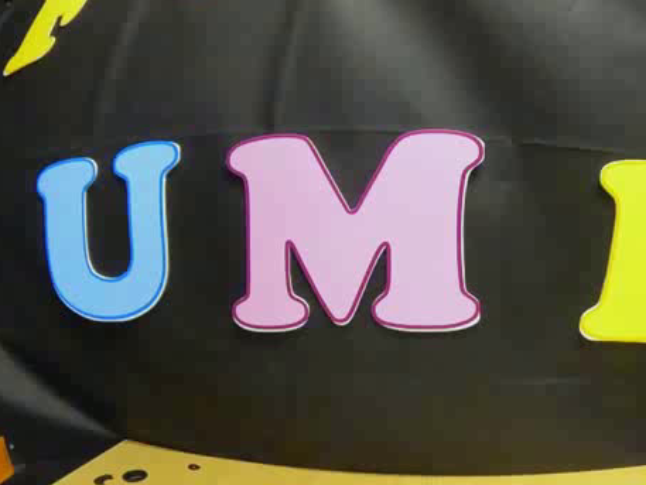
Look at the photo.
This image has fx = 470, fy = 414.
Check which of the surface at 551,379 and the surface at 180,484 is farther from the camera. The more distant is the surface at 180,484.
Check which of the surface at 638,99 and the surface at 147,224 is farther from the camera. The more distant is the surface at 147,224.
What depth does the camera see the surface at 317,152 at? Depth: 64.0 cm.
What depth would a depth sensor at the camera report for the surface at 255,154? 65.8 cm.
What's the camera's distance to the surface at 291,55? 64.8 cm, roughly.
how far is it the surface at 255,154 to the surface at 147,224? Just about 21.8 cm.
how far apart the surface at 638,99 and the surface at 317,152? roughly 48.3 cm
